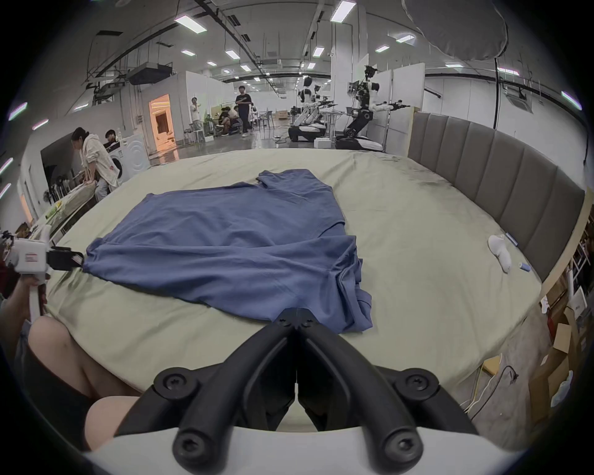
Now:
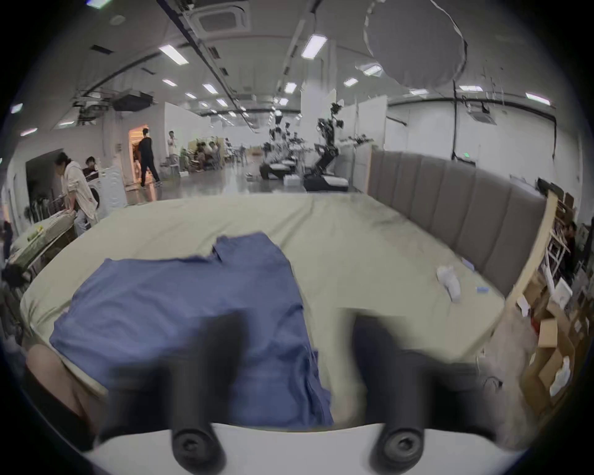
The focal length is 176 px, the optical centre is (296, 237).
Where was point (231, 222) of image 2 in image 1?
[270, 171]
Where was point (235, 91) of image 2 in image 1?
[259, 56]
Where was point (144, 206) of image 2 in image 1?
[171, 164]
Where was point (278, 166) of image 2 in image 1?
[307, 128]
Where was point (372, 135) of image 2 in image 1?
[409, 101]
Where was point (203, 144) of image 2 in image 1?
[228, 109]
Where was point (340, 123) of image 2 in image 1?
[375, 86]
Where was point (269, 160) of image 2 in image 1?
[297, 123]
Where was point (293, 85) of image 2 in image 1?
[322, 50]
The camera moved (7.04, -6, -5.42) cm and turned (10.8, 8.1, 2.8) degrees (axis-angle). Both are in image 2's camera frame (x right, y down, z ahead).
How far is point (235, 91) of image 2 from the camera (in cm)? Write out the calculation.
Match in image 1: (259, 56)
Lens distortion: too large to triangulate
Depth: about 598.4 cm
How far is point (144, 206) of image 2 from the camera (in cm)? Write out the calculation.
Match in image 1: (171, 164)
Lens distortion: too large to triangulate
Depth: about 90.5 cm
